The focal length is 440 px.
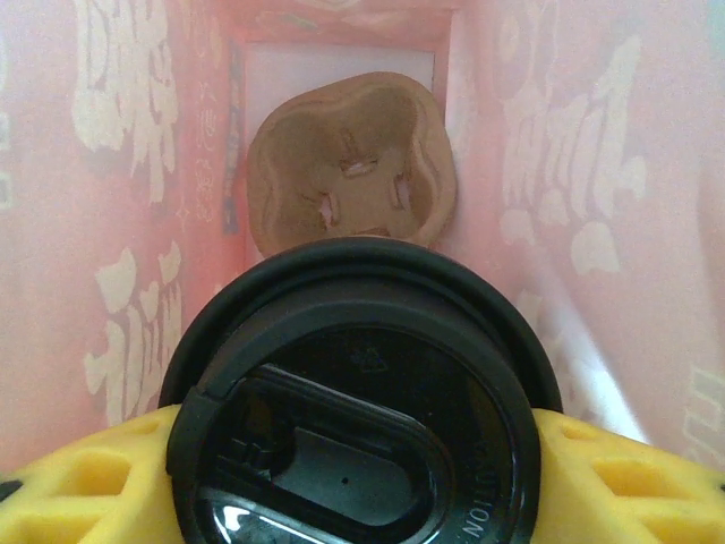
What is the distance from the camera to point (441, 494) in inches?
3.10

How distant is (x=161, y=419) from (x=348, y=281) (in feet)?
0.146

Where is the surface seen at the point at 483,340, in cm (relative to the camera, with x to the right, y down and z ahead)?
(2.1, 1.3, 7.9)

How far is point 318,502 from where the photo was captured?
0.080 meters

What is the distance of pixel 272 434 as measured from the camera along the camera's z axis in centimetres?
7.8

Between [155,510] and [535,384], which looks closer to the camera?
[155,510]

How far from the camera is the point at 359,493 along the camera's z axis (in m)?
0.080

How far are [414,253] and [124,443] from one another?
6.2 centimetres

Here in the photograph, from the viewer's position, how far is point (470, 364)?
0.076 m

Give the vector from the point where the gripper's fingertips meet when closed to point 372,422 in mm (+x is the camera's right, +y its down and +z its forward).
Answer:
(1, -8, -16)

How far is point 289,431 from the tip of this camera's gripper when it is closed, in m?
0.022

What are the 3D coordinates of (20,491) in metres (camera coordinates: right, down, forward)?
(-0.049, 0.032, 0.063)

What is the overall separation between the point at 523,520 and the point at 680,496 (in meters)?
0.026

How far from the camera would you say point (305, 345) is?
0.255 ft

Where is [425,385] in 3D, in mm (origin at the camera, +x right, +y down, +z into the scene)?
(10, 21, 79)

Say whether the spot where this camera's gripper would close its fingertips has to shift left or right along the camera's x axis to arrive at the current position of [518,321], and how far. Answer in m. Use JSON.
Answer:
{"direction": "right", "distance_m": 0.031}

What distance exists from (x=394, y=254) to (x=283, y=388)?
0.106 feet

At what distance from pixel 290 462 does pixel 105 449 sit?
0.101 ft

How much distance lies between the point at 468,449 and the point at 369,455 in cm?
1.8

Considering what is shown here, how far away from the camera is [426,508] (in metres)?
0.080

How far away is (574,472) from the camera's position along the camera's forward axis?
7.0 cm

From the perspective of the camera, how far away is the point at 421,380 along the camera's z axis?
0.079m
